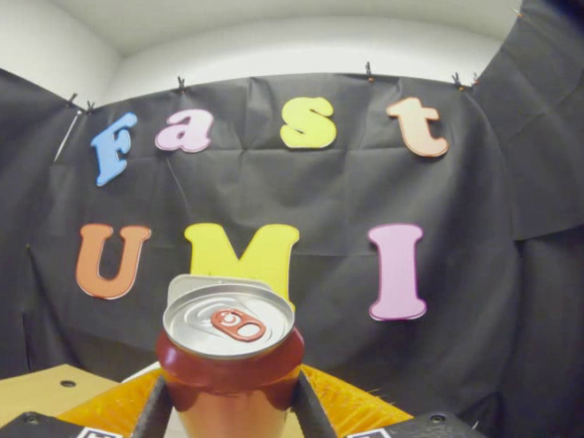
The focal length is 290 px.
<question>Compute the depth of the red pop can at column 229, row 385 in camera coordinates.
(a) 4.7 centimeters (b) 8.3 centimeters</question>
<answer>(b)</answer>
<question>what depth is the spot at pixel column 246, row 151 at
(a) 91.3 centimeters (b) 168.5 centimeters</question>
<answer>(a)</answer>
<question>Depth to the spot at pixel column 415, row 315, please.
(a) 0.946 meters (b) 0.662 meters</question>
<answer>(b)</answer>
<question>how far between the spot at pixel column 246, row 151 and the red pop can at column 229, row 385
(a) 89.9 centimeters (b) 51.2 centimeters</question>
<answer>(a)</answer>
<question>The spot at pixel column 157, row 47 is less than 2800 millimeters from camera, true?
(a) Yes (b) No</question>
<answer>(a)</answer>
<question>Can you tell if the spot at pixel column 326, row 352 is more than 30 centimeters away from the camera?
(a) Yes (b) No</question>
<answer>(a)</answer>
